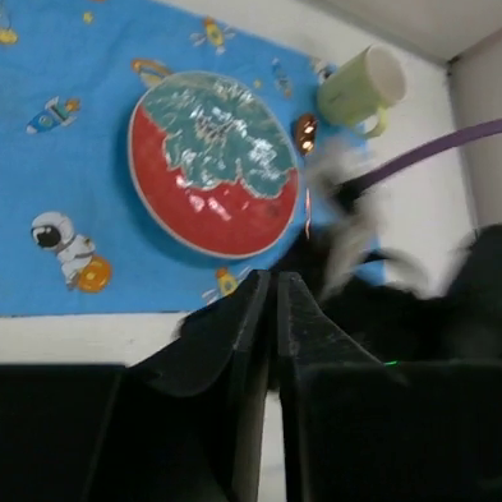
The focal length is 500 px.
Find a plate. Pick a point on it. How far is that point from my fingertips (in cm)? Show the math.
Where the fingertips would meet: pixel (272, 280), depth ~ 14.9 cm
Plate: pixel (213, 164), depth ~ 56.0 cm
Ahead = object depth - fingertip depth = 56.0 - 14.9 = 41.1 cm
Right of the fingertips ~ -8.2 cm
Down from the fingertips ~ -8.5 cm
Distance = sqrt(ahead**2 + right**2 + down**2) = sqrt(41.1**2 + (-8.2)**2 + (-8.5)**2) = 42.8 cm
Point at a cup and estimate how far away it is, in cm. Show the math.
Position in the image: (367, 87)
Edge pixels: (342, 124), (387, 49)
Apparent size = sqrt((387 - 342)**2 + (124 - 49)**2) = 87 px
Real size ~ 11.2 cm
Distance = focal length * real size / apparent size = 500 * 11.2 / 87 = 64.4 cm
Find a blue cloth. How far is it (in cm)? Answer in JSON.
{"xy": [37, 58], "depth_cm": 46.8}
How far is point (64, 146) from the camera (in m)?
0.464
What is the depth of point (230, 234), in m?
0.541
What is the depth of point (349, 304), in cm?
27.8
